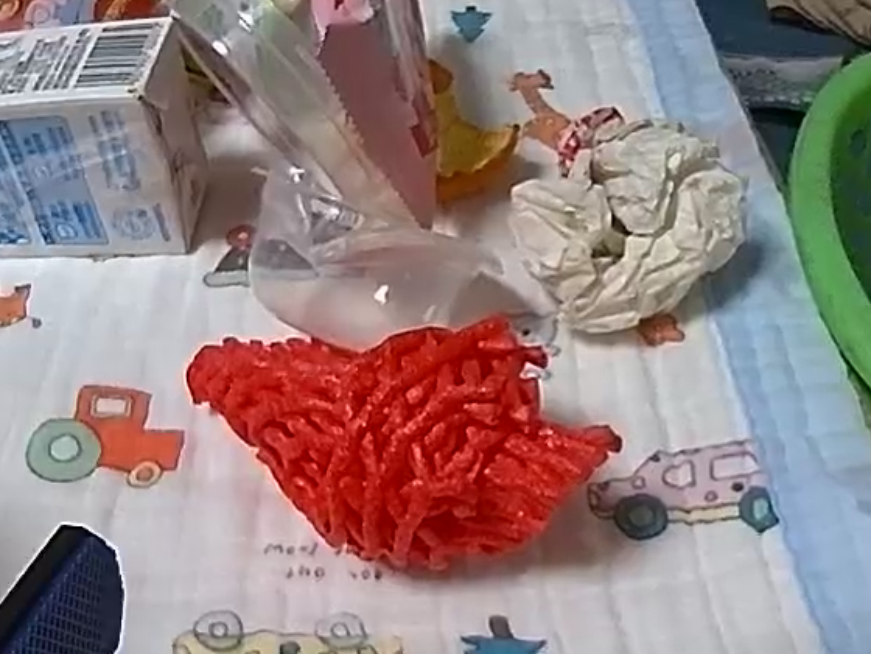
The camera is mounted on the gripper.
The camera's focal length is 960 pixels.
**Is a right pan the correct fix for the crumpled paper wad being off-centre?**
Yes.

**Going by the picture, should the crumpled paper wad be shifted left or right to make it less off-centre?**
Left.

